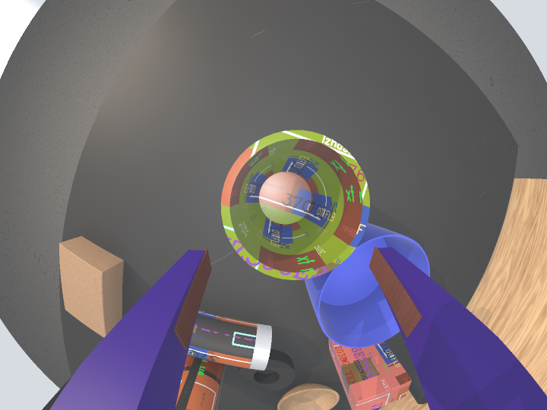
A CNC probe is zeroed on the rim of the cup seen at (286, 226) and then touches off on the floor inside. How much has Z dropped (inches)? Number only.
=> 3
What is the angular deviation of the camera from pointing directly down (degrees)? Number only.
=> 6
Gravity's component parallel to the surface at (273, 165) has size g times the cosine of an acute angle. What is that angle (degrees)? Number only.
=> 12
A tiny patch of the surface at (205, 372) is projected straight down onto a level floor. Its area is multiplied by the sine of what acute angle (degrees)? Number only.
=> 0
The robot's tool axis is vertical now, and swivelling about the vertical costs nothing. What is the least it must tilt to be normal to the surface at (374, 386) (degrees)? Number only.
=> 90
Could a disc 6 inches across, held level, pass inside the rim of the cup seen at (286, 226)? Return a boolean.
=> false
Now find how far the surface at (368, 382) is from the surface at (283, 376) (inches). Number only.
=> 4
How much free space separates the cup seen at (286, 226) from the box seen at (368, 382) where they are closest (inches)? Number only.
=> 5
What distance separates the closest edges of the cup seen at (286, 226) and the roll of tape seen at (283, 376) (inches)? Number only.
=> 6
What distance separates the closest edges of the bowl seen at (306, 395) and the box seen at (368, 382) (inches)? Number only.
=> 2
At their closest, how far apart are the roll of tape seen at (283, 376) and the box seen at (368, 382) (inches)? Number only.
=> 2
